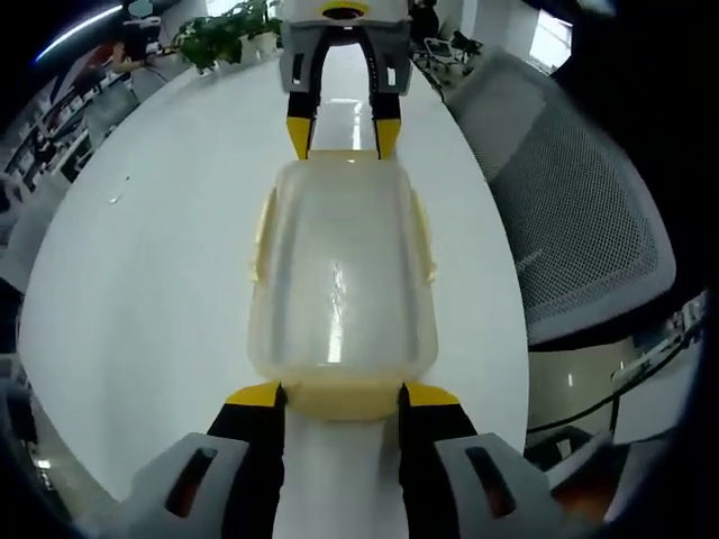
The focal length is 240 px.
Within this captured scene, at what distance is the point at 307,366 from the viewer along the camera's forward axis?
0.135 metres

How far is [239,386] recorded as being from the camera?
152 millimetres

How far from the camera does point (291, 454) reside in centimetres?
13.2

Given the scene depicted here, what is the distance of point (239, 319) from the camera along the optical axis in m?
0.175

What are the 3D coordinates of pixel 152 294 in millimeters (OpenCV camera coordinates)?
(-210, 23, 181)

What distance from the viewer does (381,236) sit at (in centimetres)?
17.7

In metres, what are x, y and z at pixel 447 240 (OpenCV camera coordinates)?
(0.088, -0.030, 0.209)

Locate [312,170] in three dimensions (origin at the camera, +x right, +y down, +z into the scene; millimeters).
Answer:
(-37, -93, 200)

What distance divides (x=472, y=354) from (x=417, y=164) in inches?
8.43

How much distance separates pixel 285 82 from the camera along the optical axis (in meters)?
0.136

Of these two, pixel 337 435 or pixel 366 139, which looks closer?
pixel 337 435

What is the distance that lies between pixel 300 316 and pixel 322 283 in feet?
0.088

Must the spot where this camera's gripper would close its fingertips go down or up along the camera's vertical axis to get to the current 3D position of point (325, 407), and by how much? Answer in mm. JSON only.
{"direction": "down", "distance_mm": 20}

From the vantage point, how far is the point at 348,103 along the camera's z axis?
32.6cm

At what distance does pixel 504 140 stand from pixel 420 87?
0.253 m

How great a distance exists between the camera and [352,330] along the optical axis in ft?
0.483

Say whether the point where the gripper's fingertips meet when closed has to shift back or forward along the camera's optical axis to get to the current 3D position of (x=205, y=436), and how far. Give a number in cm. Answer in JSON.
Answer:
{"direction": "back", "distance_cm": 7.4}

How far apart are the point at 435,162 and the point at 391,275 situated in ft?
0.601

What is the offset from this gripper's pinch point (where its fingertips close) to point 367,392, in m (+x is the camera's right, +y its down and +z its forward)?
(0.010, 0.010, -0.015)

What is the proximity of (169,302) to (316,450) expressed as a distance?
18.7 cm

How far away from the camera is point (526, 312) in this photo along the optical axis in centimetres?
18.9

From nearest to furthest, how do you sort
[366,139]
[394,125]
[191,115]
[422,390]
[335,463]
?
[422,390] → [335,463] → [394,125] → [366,139] → [191,115]

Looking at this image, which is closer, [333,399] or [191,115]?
[333,399]

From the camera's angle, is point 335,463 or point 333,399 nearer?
point 333,399

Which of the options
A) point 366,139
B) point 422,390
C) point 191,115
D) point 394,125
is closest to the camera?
point 422,390

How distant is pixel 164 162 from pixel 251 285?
0.327m

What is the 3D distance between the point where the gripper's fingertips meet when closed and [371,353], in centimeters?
2.1
